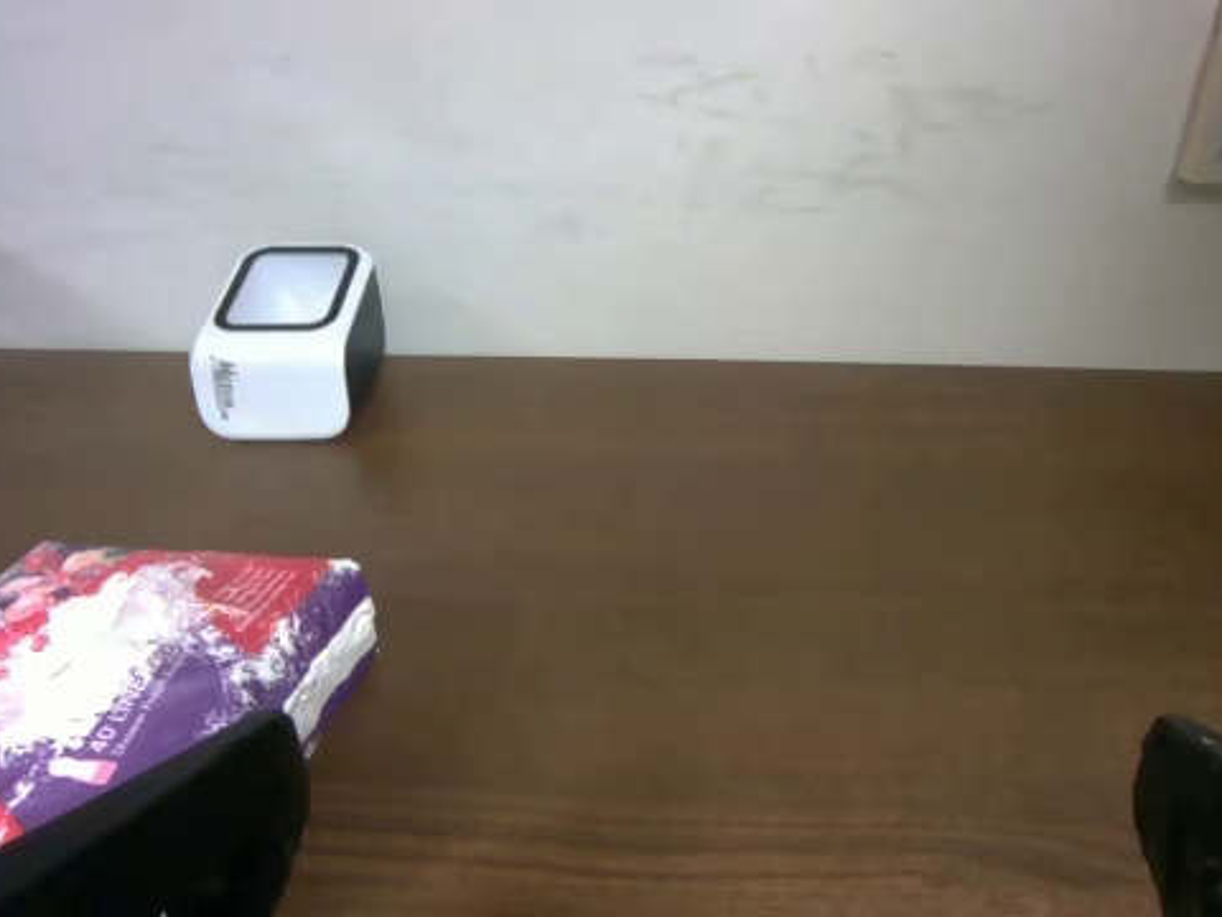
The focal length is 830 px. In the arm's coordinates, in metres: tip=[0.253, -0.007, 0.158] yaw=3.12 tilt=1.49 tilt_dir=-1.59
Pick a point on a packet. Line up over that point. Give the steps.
Packet: pixel (120, 673)
Going straight down, the gripper lands: below the picture
Error right in the picture ≈ -0.182 m
Error up in the picture ≈ 0.120 m
Picture right, in the arm's axes = (cos(yaw), sin(yaw)) = (cos(3.12), sin(3.12)) = (-1.000, 0.022)
Picture up, in the arm's axes = (-sin(yaw), cos(yaw)) = (-0.022, -1.000)
Move = error right × picture right + error up × picture up = -0.182 × (-1.000, 0.022) + 0.120 × (-0.022, -1.000) = (0.179, -0.124) m
Goal = tip + move = (0.253, -0.007) + (0.179, -0.124) = (0.432, -0.131) m
Distance to move = √(0.179² + (-0.124)²) = 0.218 m
Lined up already (within 0.02 m)? 0.218 ≥ 0.02, so no
